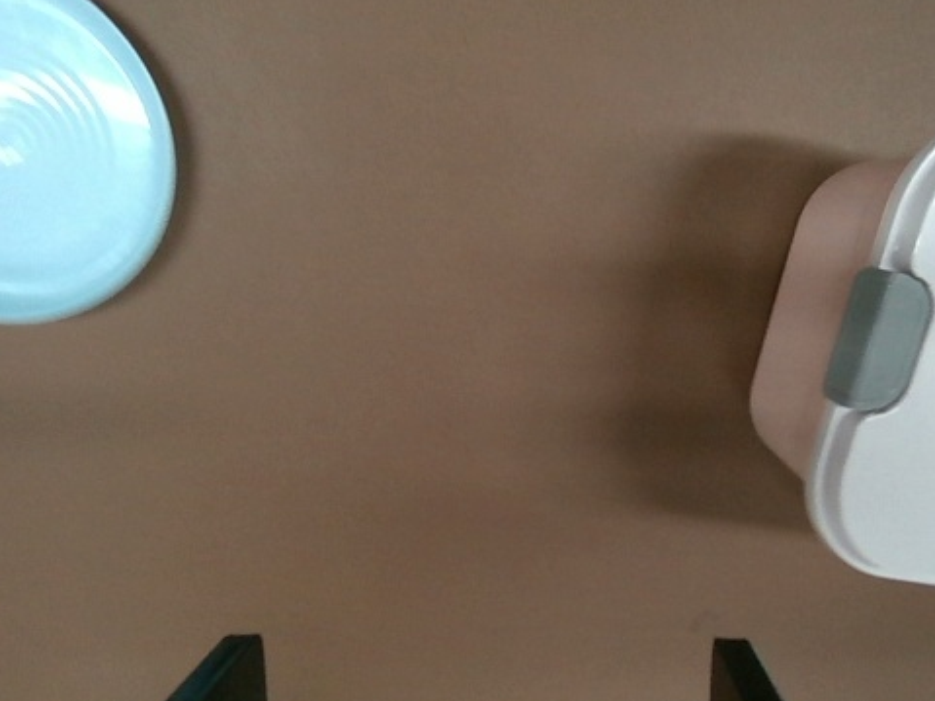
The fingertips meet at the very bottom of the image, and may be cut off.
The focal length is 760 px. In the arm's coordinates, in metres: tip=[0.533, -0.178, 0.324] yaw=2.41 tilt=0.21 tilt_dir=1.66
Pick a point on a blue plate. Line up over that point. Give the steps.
Blue plate: pixel (41, 166)
Where the gripper would land: (438, 378)
Error right in the picture ≈ -0.207 m
Error up in the picture ≈ 0.130 m
Picture right, in the arm's axes = (cos(yaw), sin(yaw)) = (cos(2.41), sin(2.41)) = (-0.744, 0.668)
Picture up, in the arm's axes = (-sin(yaw), cos(yaw)) = (-0.668, -0.744)
Move = error right × picture right + error up × picture up = -0.207 × (-0.744, 0.668) + 0.130 × (-0.668, -0.744) = (0.067, -0.235) m
New position = tip + move = (0.533, -0.178) + (0.067, -0.235) = (0.600, -0.413) m
Distance to move = √(0.067² + (-0.235)²) = 0.244 m
Already lined up (within 0.02 m)? 0.244 ≥ 0.02, so no
